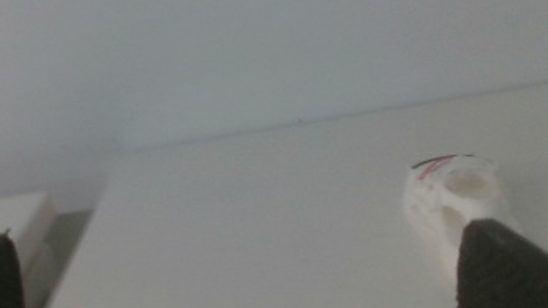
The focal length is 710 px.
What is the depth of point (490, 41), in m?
0.618
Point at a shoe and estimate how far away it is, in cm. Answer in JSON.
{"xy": [454, 196], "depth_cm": 44.4}
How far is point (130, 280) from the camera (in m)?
0.486
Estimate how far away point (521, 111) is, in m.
0.587
